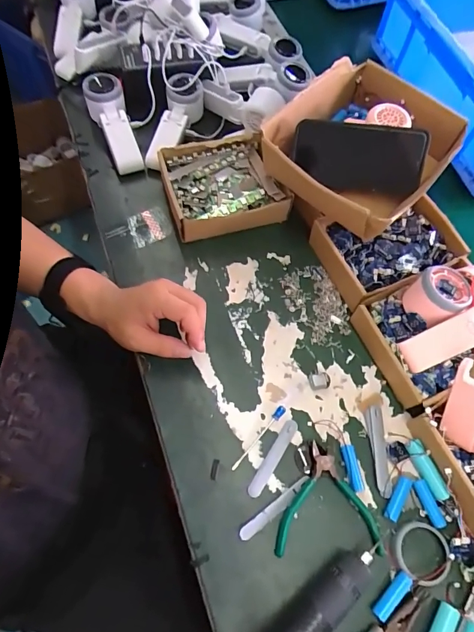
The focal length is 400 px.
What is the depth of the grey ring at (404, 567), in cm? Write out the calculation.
Edge pixels: (423, 521), (423, 587)
Physical size ~ 6.9 cm
Size in the image = 587 - 521 = 66 px
Distance = focal length * physical size / size in the image = 400 * 6.9 / 66 = 41.8 cm
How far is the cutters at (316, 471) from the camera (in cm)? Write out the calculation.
Edge pixels: (313, 440), (382, 554)
Physical size ~ 14.4 cm
Size in the image = sqrt((382 - 313)**2 + (554 - 440)**2) = 133 px
Distance = focal length * physical size / size in the image = 400 * 14.4 / 133 = 43.3 cm
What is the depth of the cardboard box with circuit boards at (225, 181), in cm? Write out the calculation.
Edge pixels: (173, 220), (292, 194)
Physical size ~ 17.8 cm
Size in the image = sqrt((292 - 173)**2 + (220 - 194)**2) = 122 px
Distance = focal length * physical size / size in the image = 400 * 17.8 / 122 = 58.4 cm
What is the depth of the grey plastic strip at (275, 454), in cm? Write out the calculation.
Edge pixels: (293, 420), (251, 497)
Physical size ~ 10.0 cm
Size in the image = sqrt((293 - 251)**2 + (497 - 420)**2) = 88 px
Distance = focal length * physical size / size in the image = 400 * 10.0 / 88 = 45.5 cm
